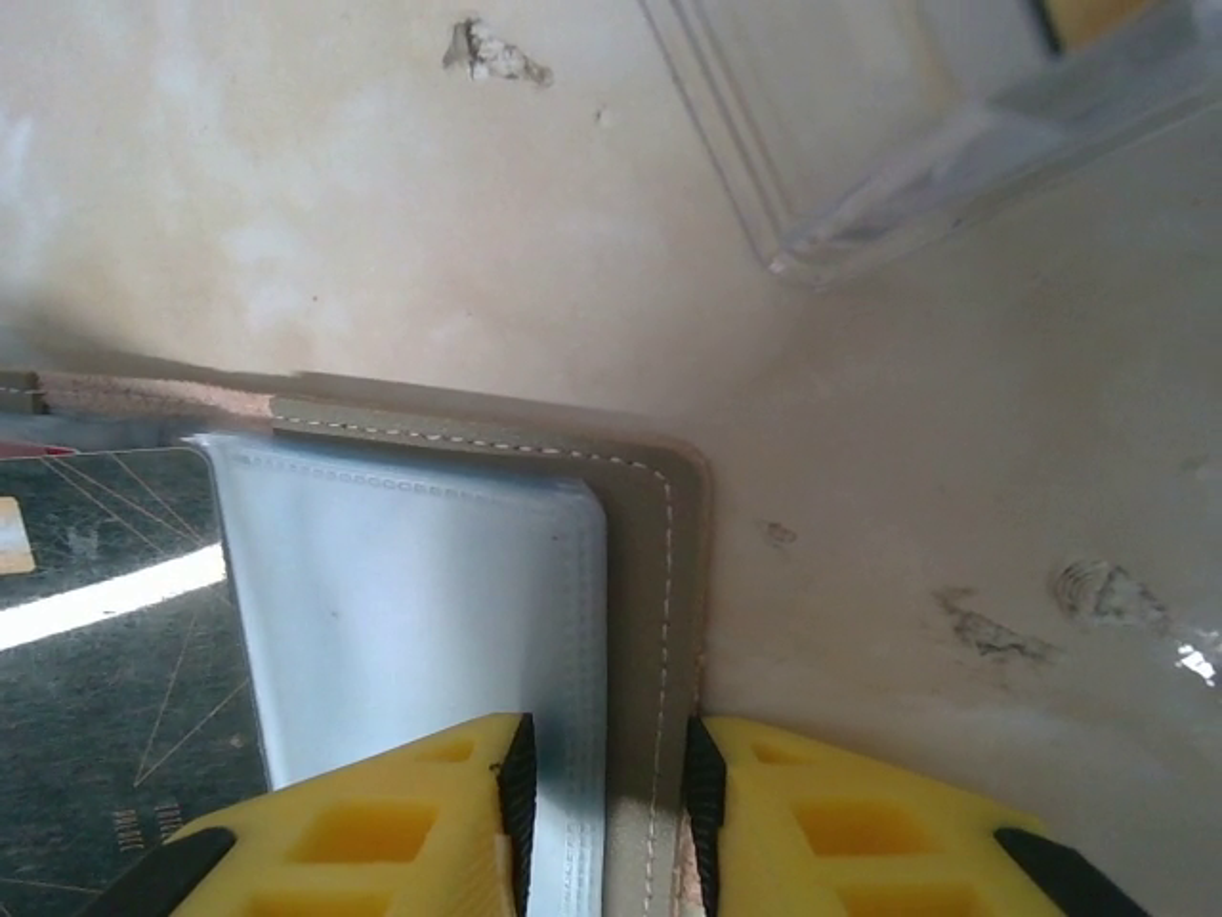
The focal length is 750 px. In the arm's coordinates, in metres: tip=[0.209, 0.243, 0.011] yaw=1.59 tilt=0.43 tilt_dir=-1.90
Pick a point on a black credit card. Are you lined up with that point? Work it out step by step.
Black credit card: at (96, 669)
Spot straight below the gripper: (618, 747)
Gap right in the image ≈ -0.077 m
Gap up in the image ≈ 0.000 m
Image right, in the arm's axes = (cos(yaw), sin(yaw)) = (cos(1.59), sin(1.59)) = (-0.019, 1.000)
Image up, in the arm's axes = (-sin(yaw), cos(yaw)) = (-1.000, -0.019)
Move = gap right × image right + gap up × image up = -0.077 × (-0.019, 1.000) + 0.000 × (-1.000, -0.019) = (0.001, -0.077) m
New position = tip + move = (0.209, 0.243) + (0.001, -0.077) = (0.210, 0.166) m
Length of the move = √(0.001² + (-0.077)²) = 0.077 m
Lined up (within 0.02 m)? 0.077 ≥ 0.02, so no
